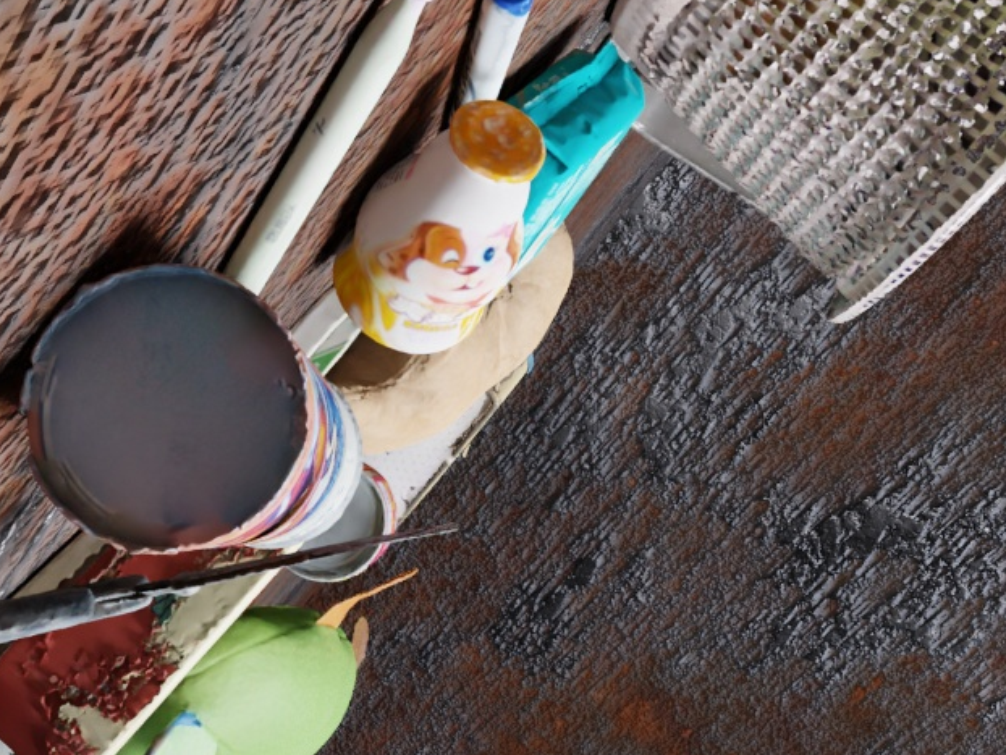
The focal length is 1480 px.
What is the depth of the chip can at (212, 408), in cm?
44.9
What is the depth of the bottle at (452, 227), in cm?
55.3
